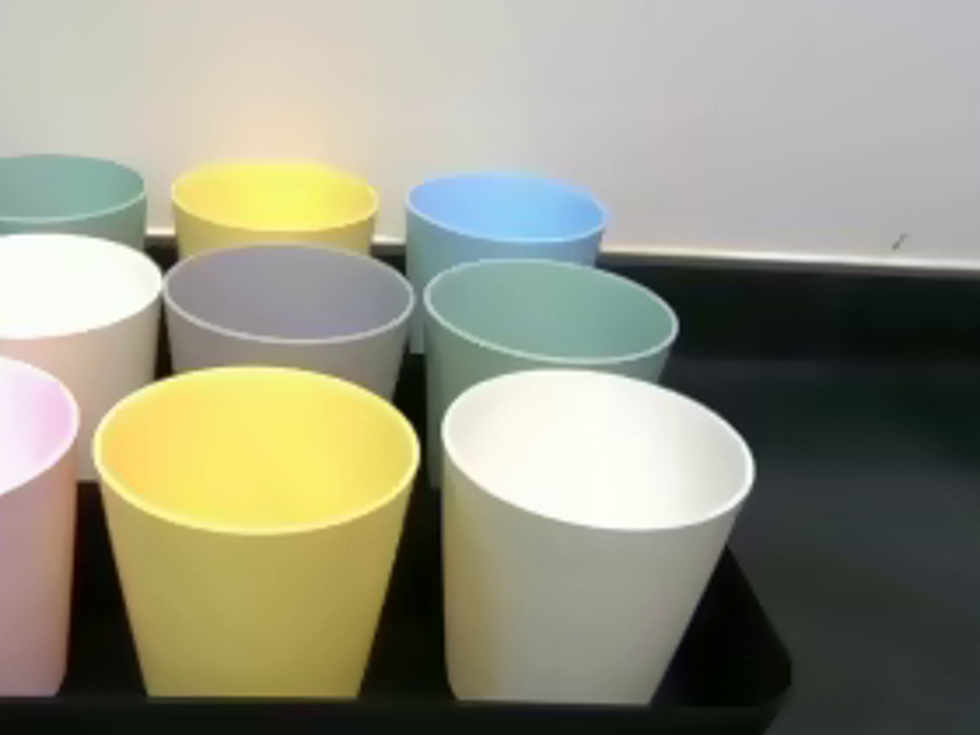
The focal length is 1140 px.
Q: Cutting the photo along a vertical line between the yellow cup at [253, 456] and the white cup at [596, 467], which half, left or right, would the white cup at [596, 467] end up in?
A: right
Q: From the camera's view, which of the two is not the leftmost: the white cup at [596, 467] or the yellow cup at [253, 456]?
A: the white cup
